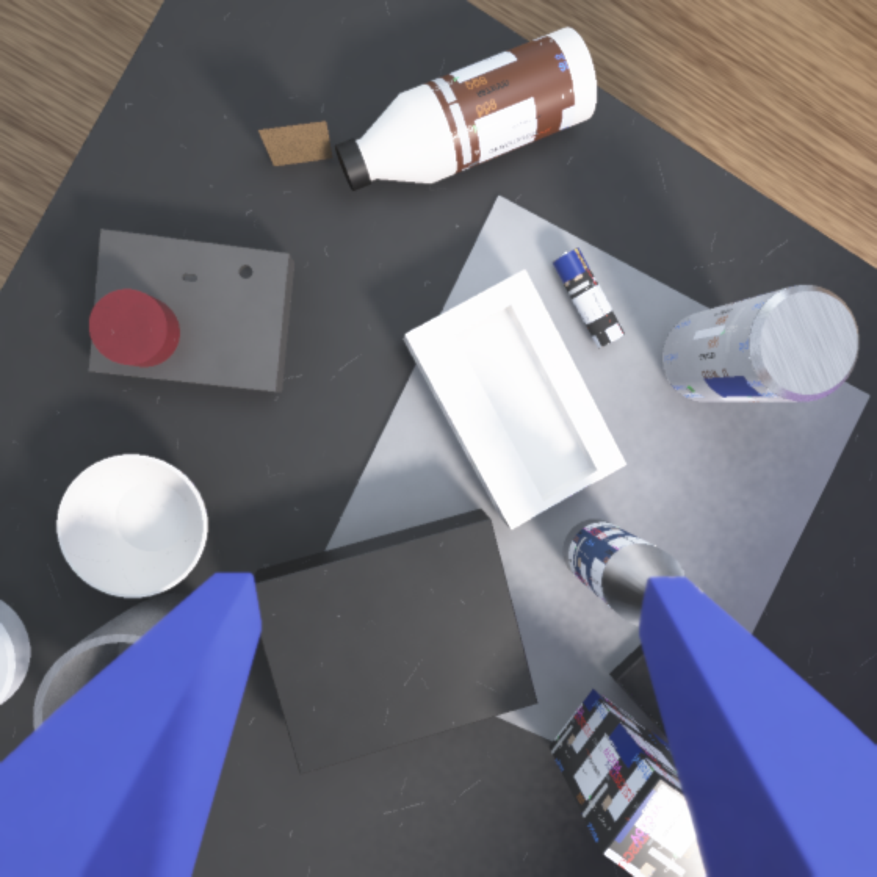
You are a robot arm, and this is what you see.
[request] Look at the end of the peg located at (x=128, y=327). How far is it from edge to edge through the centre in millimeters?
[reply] 46
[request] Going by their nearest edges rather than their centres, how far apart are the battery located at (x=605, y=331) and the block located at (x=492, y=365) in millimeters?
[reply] 27
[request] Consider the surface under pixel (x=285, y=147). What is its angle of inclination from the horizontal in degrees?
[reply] 90
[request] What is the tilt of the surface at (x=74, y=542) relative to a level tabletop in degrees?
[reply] 70
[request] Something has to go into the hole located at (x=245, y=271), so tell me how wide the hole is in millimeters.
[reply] 9
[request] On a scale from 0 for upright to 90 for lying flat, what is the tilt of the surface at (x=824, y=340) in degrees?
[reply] 90
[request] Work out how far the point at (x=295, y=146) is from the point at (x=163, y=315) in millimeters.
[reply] 140
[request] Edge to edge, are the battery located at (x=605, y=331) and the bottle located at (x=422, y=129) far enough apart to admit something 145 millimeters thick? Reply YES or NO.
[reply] NO
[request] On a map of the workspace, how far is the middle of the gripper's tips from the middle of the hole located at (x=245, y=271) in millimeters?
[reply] 159
